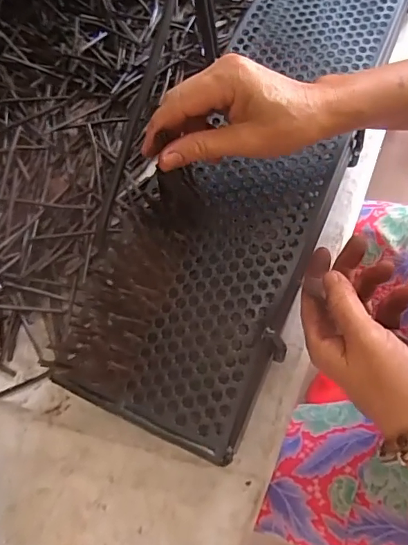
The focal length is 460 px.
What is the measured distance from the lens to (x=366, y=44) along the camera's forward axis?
398 millimetres

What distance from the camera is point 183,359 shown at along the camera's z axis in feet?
1.13

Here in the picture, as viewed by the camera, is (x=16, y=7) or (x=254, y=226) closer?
(x=254, y=226)

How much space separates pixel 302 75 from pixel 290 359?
10.14 inches

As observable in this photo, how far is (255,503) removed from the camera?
1.279 ft

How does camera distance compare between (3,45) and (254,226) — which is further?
(3,45)

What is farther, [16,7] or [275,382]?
[16,7]

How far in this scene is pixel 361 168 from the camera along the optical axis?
0.46 meters

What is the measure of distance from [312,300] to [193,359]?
0.308 feet

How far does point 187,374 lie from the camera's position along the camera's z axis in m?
0.34

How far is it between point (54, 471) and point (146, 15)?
0.49 meters

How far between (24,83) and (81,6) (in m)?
0.12

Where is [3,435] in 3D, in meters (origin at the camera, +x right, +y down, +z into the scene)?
(-0.159, 0.127, 0.431)

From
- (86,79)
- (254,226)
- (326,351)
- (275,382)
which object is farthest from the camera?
(86,79)

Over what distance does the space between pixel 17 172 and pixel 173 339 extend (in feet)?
0.86

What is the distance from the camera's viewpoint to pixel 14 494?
16.47 inches

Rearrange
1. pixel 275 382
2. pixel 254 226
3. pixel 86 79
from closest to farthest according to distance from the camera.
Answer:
1. pixel 254 226
2. pixel 275 382
3. pixel 86 79

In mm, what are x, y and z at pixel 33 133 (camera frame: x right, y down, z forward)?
(-176, -156, 501)

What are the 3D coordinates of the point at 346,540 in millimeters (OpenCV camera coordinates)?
(131, 227, 430)

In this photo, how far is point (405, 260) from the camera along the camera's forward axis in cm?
47.6

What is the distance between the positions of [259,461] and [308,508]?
0.292 feet

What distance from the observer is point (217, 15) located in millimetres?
527

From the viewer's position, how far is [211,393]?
1.091 feet
